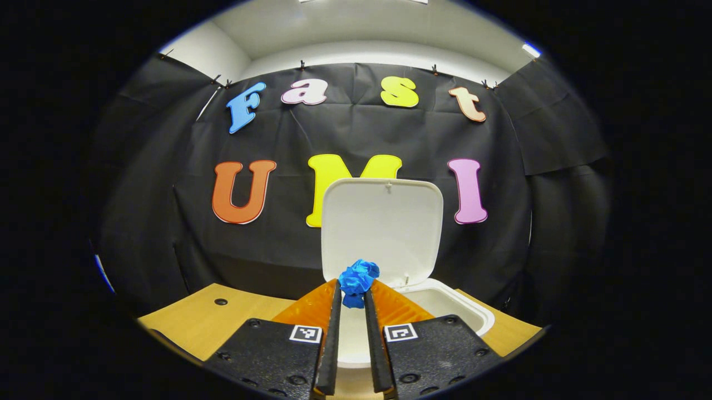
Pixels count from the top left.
Q1. hey which is further back, the blue crumpled paper seen at (357,280) or the garbage bin seen at (445,303)
Answer in a sentence.
A1. Depth comparison of the blue crumpled paper seen at (357,280) and the garbage bin seen at (445,303): the farther is the garbage bin.

Q2. When you look at this photo, can you tell me which of the two, the surface at (360,129) or the surface at (355,200), is positioned farther away from the camera that took it? Answer in a sentence.
A2. Out of the surface at (360,129) and the surface at (355,200), the one further from the camera is the surface at (360,129).

Q3. Could you check which is nearer to the camera, the surface at (387,221) or the surface at (380,116)? Answer in a sentence.
A3. Between the surface at (380,116) and the surface at (387,221), the nearer to the camera turns out to be the surface at (387,221).

Q4. What distance is the surface at (446,153) from the camera at? In meters, please. No need to be exact. Answer in a sentence.
A4. The camera's distance to the surface at (446,153) comes out to 0.62 meters.

